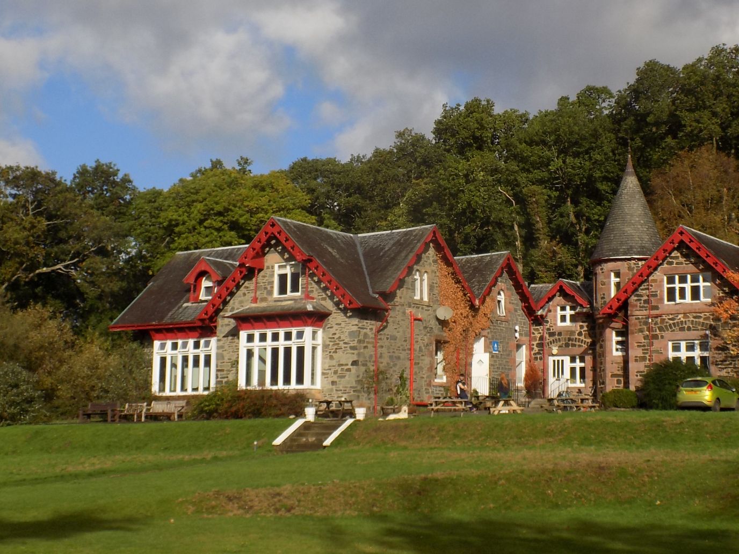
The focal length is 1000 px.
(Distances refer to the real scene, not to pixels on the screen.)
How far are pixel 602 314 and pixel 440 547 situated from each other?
2969 cm

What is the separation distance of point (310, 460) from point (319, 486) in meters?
4.39

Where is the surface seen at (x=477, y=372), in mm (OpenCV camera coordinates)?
(4549, 4050, 42209)

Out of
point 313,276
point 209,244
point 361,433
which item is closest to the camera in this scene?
point 361,433

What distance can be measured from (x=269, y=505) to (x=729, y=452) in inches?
406

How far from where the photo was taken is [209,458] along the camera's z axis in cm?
2868

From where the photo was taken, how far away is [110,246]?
6101 cm

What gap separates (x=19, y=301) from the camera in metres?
59.6

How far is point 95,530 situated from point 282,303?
832 inches

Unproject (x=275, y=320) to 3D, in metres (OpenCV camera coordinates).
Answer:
(-3.49, 1.63, 37.62)

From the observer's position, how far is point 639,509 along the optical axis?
1817cm

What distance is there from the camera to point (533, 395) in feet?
149

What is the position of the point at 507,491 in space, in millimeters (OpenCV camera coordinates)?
(2748, 4265, 19824)

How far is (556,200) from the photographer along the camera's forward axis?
66.4m

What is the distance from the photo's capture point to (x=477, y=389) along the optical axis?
136 feet

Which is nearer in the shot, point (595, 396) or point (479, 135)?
point (595, 396)

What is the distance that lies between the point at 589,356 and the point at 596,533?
104ft

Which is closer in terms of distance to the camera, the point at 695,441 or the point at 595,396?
the point at 695,441

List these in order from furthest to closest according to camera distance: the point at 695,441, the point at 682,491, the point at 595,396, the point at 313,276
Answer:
the point at 595,396 > the point at 313,276 > the point at 695,441 > the point at 682,491

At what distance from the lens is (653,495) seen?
18.8m

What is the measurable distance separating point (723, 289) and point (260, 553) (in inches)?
1184

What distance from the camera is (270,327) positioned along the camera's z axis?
37.8 m
